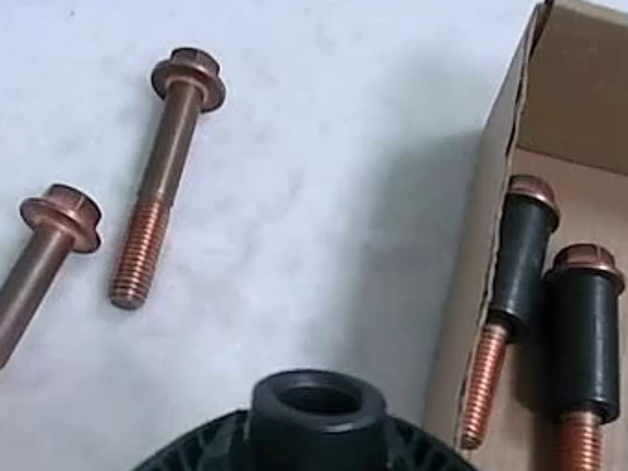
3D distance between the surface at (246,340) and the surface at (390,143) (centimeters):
8
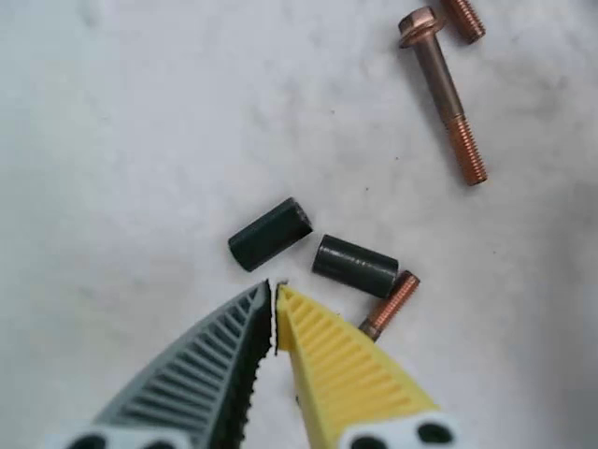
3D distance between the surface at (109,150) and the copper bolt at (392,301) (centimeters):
15
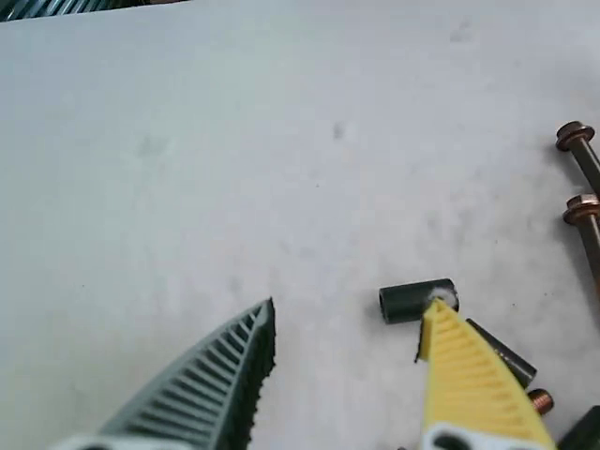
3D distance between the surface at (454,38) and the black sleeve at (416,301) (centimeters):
25
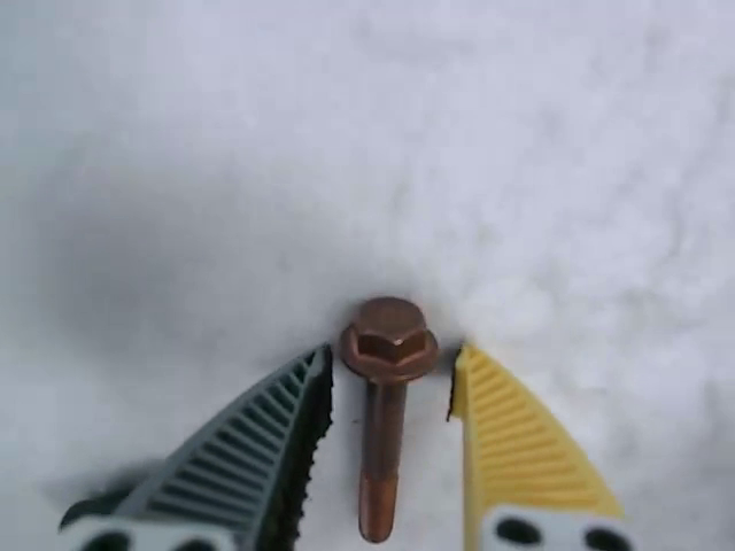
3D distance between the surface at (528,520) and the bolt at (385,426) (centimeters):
5
